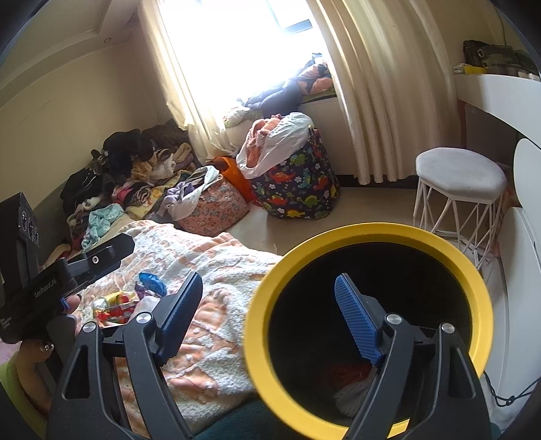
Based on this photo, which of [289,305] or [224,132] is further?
[224,132]

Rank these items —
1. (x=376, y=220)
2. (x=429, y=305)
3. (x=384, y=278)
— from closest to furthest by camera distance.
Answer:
1. (x=429, y=305)
2. (x=384, y=278)
3. (x=376, y=220)

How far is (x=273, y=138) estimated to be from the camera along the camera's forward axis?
1007 millimetres

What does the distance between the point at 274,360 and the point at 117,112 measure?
9.496 ft

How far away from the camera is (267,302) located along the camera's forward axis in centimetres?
21.5

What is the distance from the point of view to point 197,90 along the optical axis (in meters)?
1.40

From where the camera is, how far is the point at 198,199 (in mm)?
1356

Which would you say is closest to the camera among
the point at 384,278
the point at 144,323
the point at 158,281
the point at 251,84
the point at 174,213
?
the point at 144,323

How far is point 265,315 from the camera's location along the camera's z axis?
20.3cm

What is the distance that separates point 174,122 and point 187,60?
70.6 centimetres

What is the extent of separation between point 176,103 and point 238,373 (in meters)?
2.14

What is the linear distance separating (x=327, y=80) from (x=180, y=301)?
134.0 centimetres

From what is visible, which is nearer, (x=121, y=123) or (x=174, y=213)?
(x=174, y=213)

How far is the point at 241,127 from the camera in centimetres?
161.3

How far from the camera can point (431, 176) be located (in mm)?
457

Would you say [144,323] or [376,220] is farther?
[376,220]

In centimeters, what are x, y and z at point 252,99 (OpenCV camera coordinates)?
(-13.8, -95.5, 145.7)

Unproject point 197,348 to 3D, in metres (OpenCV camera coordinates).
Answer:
(-0.096, 0.168, 0.225)

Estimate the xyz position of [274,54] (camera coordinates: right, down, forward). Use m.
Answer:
(0.038, -1.311, 1.263)

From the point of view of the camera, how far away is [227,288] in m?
0.30

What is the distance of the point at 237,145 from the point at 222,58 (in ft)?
2.95

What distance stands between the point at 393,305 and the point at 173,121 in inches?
88.79

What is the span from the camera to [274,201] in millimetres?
1261
